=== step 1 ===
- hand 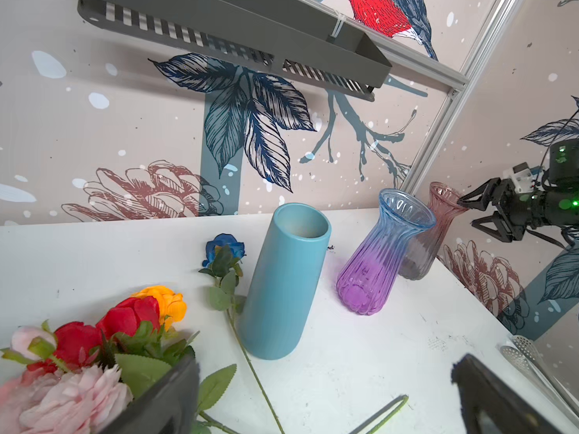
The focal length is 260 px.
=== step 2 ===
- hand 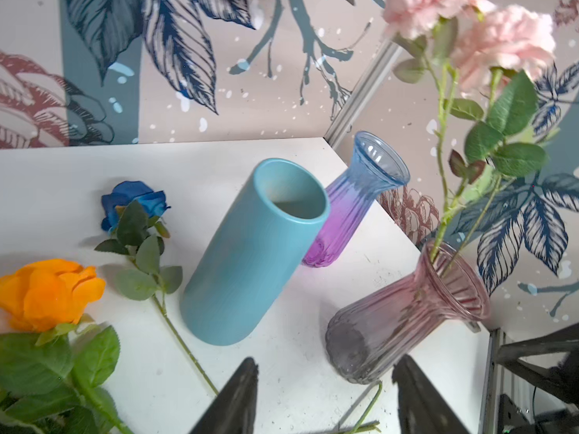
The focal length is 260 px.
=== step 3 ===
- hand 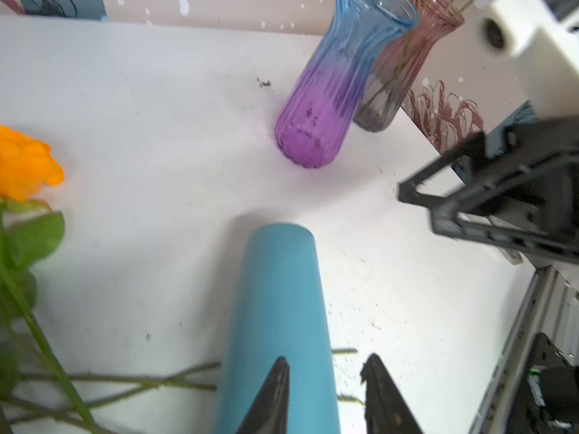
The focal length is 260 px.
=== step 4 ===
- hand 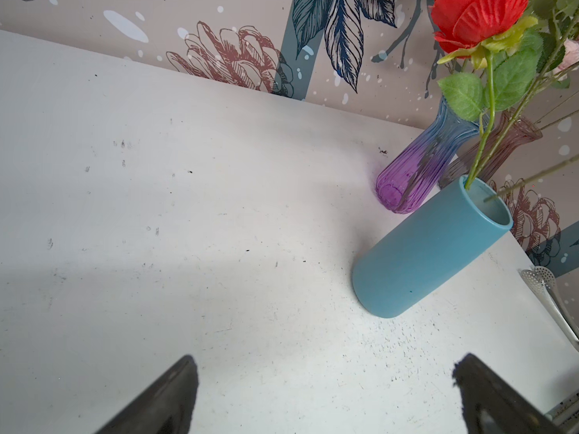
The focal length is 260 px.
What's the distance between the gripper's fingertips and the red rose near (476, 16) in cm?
26.5 cm
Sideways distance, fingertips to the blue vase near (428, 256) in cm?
12.0 cm to the right
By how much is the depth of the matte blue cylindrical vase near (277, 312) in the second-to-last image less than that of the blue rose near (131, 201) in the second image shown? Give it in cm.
10.4 cm
